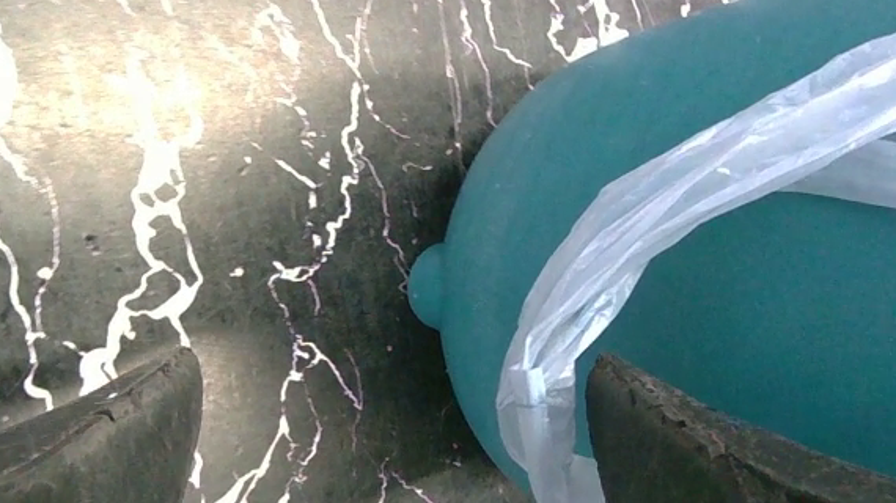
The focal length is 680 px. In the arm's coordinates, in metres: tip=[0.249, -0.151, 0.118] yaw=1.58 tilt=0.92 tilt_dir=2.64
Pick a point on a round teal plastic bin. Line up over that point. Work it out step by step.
Round teal plastic bin: pixel (866, 326)
Where the gripper would land: (230, 307)
Offset right in the picture ≈ 0.055 m
Offset up in the picture ≈ 0.014 m, after correcting for the viewing angle (in raw pixels, the point is below the landing spot)
Picture right, in the arm's axes = (cos(yaw), sin(yaw)) = (cos(1.58), sin(1.58)) = (-0.009, 1.000)
Picture up, in the arm's axes = (-sin(yaw), cos(yaw)) = (-1.000, -0.009)
Move = offset right * picture right + offset up * picture up = 0.055 * (-0.009, 1.000) + 0.014 * (-1.000, -0.009) = (-0.014, 0.055) m
Target = tip + move = (0.249, -0.151) + (-0.014, 0.055) = (0.235, -0.096) m
Distance to move = sqrt((-0.014)^2 + 0.055^2) = 0.057 m
Lined up to begin with (within 0.02 m)? 0.057 >= 0.02, so no
